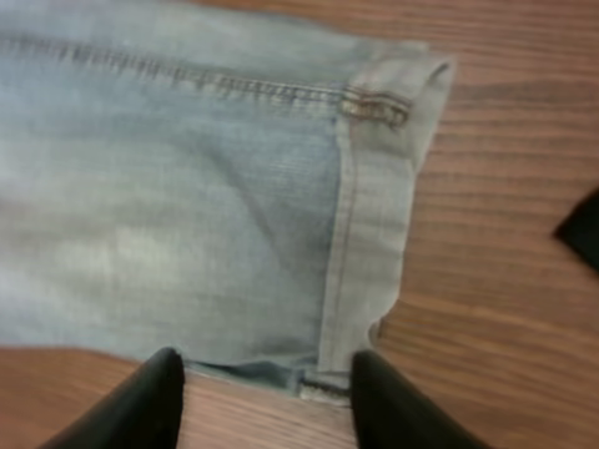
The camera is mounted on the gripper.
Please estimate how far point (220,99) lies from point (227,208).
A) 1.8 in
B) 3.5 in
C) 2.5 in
C) 2.5 in
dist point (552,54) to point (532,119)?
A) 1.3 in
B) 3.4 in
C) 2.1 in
A) 1.3 in
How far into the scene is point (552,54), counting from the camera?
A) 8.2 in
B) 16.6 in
A) 8.2 in
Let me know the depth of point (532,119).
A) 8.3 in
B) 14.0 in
A) 8.3 in
